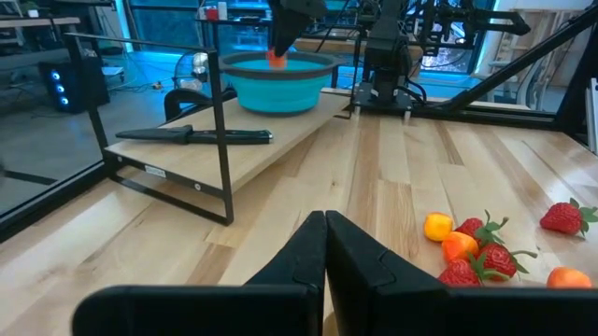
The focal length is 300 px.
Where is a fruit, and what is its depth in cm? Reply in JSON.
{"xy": [439, 222], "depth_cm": 30.8}
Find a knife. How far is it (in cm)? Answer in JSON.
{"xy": [181, 135], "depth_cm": 39.5}
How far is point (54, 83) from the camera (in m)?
2.936
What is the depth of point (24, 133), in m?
2.569
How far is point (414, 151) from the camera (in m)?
0.508
